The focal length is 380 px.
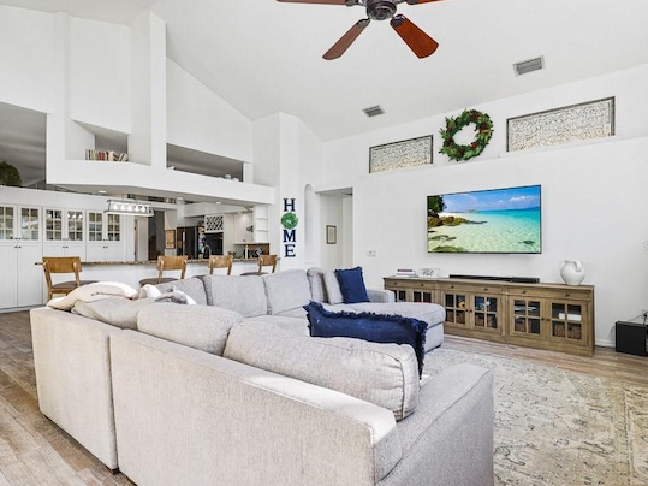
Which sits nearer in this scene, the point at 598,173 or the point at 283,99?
the point at 598,173

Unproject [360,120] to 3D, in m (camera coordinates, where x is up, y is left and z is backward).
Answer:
(2.12, -0.63, -6.62)

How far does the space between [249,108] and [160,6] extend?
7.00 ft

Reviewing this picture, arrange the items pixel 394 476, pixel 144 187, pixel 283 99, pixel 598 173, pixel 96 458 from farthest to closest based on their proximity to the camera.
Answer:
pixel 283 99, pixel 144 187, pixel 598 173, pixel 96 458, pixel 394 476

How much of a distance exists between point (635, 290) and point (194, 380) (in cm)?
477

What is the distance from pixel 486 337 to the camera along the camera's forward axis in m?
4.57

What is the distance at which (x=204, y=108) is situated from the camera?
6887 mm

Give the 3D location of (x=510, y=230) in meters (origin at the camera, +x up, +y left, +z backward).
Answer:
(0.16, -2.42, -4.90)

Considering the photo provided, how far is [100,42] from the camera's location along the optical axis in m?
5.58

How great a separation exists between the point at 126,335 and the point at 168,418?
49cm

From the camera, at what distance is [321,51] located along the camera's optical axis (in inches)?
212

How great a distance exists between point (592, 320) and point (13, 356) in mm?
5998

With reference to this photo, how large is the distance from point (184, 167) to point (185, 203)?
7.33 ft

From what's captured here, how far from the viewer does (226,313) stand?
63.9 inches

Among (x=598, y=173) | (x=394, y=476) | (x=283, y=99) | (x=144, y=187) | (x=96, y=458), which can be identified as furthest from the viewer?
(x=283, y=99)

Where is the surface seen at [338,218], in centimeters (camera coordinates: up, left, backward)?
(52, -31, -811)

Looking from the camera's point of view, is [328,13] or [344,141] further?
[344,141]

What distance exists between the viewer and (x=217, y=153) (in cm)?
706

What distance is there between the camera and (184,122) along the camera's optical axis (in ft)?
21.6

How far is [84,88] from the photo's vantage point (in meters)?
5.37

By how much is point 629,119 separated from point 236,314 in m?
5.04

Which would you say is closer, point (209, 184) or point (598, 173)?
point (598, 173)

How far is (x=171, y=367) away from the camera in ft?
4.66
